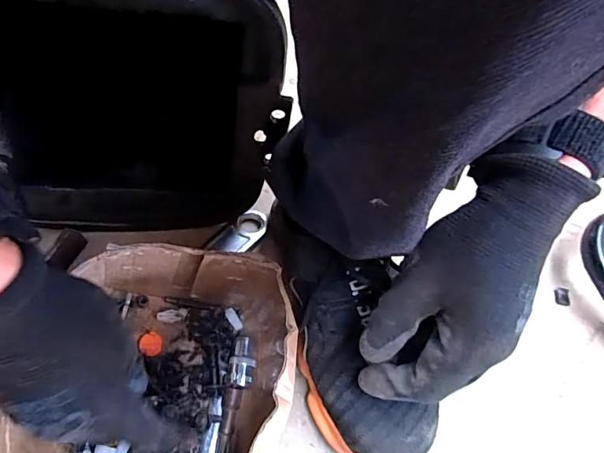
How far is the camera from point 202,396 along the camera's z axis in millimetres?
334

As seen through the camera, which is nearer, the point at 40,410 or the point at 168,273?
the point at 40,410

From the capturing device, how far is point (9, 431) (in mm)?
237

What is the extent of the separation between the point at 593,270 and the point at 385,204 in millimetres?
335

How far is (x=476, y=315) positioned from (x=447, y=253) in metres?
0.036

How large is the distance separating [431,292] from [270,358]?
14.7 centimetres

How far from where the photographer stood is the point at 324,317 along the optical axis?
32.6cm

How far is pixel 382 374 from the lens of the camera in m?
0.282

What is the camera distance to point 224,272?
332 millimetres

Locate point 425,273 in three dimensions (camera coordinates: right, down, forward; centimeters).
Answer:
(6.7, 2.7, 25.1)

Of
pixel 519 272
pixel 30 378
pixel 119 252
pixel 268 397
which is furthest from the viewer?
pixel 268 397

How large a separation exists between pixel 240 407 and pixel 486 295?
0.655 ft

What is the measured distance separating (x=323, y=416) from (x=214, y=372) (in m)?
0.092

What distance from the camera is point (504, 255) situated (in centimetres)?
24.3

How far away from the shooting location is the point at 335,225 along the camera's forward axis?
262 millimetres

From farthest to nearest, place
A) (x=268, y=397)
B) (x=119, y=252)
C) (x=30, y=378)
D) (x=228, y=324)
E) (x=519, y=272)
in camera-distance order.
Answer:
(x=228, y=324) > (x=268, y=397) > (x=119, y=252) > (x=519, y=272) > (x=30, y=378)

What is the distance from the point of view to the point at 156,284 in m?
0.364

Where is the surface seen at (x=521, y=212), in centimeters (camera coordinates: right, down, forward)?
(11.1, -0.6, 24.1)

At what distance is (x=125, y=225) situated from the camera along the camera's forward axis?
1.376 ft

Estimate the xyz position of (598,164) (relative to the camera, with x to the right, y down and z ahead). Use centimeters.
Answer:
(14.9, -3.0, 24.4)

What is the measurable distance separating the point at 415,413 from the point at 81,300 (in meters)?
0.231

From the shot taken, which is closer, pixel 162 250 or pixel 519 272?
pixel 519 272

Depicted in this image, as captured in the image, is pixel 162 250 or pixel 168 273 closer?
pixel 162 250
